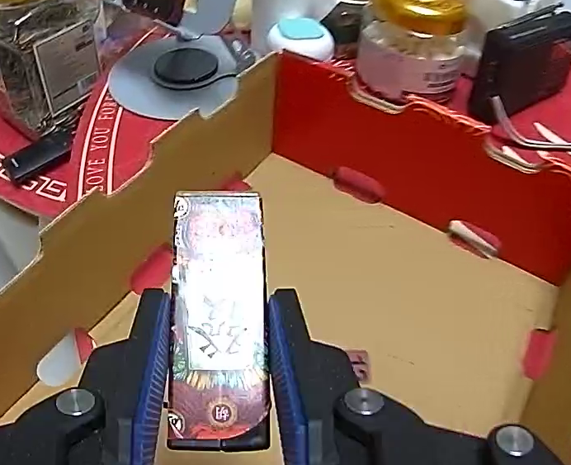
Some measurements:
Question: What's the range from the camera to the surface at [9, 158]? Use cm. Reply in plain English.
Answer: Estimated at 45.0 cm.

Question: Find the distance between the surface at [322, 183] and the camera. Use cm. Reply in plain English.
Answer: The surface at [322, 183] sits about 36.7 cm away.

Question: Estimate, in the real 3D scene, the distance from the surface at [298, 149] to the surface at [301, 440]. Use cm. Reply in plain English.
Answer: Just about 30.4 cm.

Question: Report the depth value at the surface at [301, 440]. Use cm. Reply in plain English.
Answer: 7.9 cm, roughly.

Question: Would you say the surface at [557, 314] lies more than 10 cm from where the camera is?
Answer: yes

